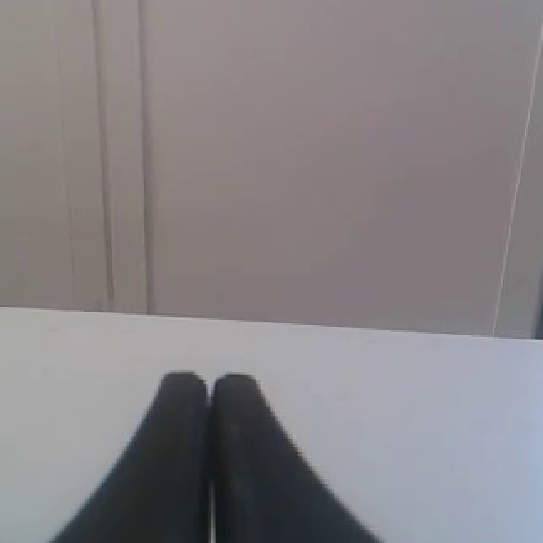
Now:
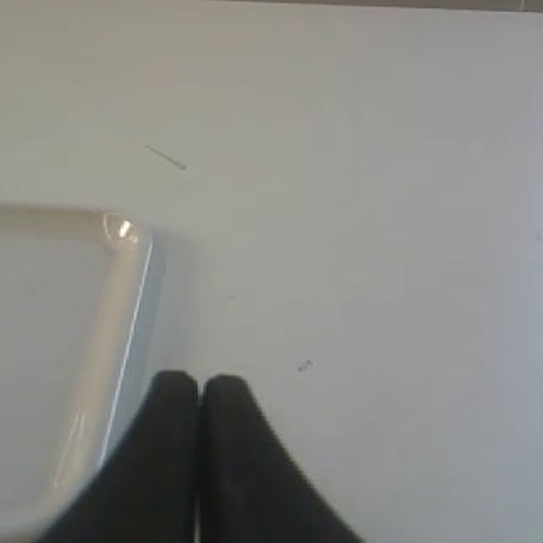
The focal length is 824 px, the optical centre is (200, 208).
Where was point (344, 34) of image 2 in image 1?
[335, 369]
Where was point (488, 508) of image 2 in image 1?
out of view
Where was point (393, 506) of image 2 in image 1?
out of view
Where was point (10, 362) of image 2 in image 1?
out of view
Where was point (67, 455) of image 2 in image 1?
out of view
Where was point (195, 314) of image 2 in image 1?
out of view
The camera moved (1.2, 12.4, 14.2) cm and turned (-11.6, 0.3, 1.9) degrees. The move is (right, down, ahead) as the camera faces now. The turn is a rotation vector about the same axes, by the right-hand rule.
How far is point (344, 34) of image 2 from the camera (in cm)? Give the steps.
Match in image 1: (335, 369)
Lens distortion: small
Without the rotation = (335, 369) rotated by (11.6, -0.3, -1.9) degrees = (331, 196)
Parallax in y = 196 - 34 = 162 px
Pixels from centre = 196 - 208 = -12 px
Depth = (focal length × move down - pixels from centre × move ahead) / parallax = (824 × 12.4 - (-12) × 14.2) / 162 = (10217.6 - (-170.4)) / 162 = 10388 / 162 = 64.1 cm
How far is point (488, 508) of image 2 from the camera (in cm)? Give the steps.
Match in image 1: out of view, so can't triangulate
Depth by eye ≈ 29.3 cm
